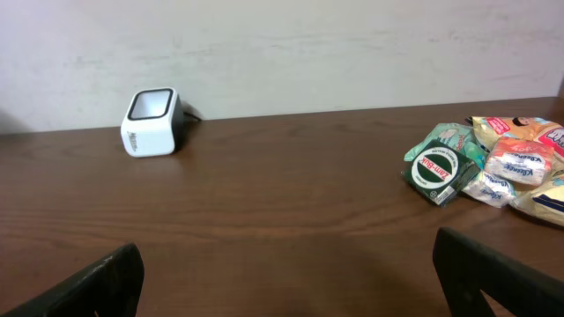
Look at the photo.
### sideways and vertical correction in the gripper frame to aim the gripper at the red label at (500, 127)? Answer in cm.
right by 28.4 centimetres, then down by 4.6 centimetres

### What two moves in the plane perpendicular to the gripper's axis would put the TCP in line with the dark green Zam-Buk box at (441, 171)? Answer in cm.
right by 19.0 centimetres, then down by 8.3 centimetres

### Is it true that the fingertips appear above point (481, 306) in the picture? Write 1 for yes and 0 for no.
1

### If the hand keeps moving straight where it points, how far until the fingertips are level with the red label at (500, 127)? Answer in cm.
approx. 28.1 centimetres

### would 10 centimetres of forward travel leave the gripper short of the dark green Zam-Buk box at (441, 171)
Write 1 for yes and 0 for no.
1

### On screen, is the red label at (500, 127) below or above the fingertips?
above

